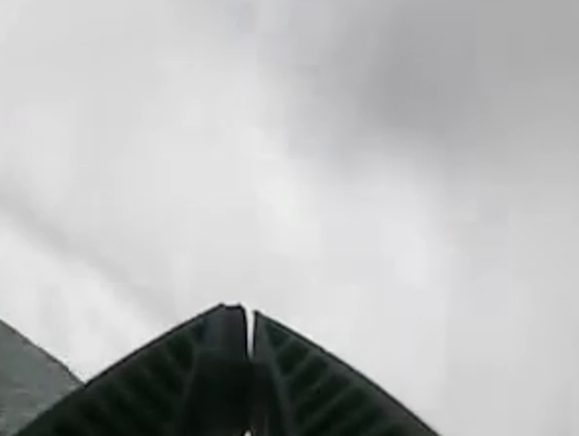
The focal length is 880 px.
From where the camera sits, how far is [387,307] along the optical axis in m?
0.19

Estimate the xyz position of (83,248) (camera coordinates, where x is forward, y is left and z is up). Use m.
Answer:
(0.189, 0.044, -0.006)

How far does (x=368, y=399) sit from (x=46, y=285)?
0.335 feet

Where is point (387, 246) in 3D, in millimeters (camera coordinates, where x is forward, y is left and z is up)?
(185, -21, -6)

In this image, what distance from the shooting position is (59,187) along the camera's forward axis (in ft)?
0.61

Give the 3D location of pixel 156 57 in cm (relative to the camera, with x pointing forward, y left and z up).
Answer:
(17.6, 2.7, 3.2)

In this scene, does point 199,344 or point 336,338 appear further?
point 336,338

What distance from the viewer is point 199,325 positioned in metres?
0.13

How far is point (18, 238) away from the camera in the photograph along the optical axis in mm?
190

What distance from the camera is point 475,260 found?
0.18 metres

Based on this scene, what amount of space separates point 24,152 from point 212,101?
1.61 inches

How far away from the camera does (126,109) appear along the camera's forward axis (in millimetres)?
180

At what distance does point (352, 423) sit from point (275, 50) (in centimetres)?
9.0

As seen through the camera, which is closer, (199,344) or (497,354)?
(199,344)

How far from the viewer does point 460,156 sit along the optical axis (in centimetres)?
17.8

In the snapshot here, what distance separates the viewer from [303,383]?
0.12m

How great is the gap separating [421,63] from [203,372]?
84 mm

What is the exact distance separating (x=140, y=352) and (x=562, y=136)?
9.9cm

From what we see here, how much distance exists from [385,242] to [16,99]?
0.08 m

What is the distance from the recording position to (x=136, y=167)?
0.18 metres
